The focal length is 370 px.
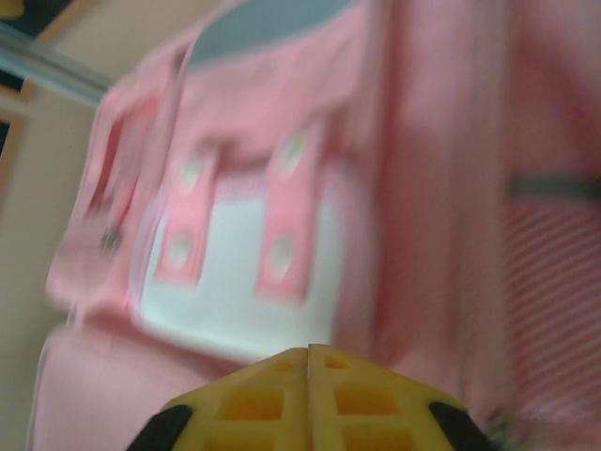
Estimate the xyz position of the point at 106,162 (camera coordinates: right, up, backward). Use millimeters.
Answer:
(-134, 47, -256)

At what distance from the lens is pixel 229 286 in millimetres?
137

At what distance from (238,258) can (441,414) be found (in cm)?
9.0

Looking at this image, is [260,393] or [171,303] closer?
[260,393]

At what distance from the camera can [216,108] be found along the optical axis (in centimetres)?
17.3

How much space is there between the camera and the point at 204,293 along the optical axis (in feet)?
0.475

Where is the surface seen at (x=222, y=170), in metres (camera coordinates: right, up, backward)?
(-0.032, 0.024, -0.150)

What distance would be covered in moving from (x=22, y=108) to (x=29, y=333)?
314 millimetres

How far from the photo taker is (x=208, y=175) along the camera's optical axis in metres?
0.153

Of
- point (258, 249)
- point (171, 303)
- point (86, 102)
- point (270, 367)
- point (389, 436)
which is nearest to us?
point (389, 436)

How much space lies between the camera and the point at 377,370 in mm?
78

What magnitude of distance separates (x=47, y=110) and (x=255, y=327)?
567mm

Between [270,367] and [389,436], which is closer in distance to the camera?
[389,436]

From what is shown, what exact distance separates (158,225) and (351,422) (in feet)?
0.435

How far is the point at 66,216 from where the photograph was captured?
0.545 m

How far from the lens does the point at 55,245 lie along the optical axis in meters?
0.537

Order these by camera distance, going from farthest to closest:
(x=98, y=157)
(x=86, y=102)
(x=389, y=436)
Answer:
(x=86, y=102)
(x=98, y=157)
(x=389, y=436)

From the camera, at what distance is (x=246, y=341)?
0.427 ft

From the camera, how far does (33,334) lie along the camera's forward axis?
523mm

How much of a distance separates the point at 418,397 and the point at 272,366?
0.031m

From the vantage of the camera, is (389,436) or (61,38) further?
(61,38)

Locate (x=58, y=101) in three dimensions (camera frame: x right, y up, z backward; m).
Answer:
(-0.350, 0.185, -0.533)

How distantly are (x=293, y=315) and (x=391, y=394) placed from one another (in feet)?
0.177
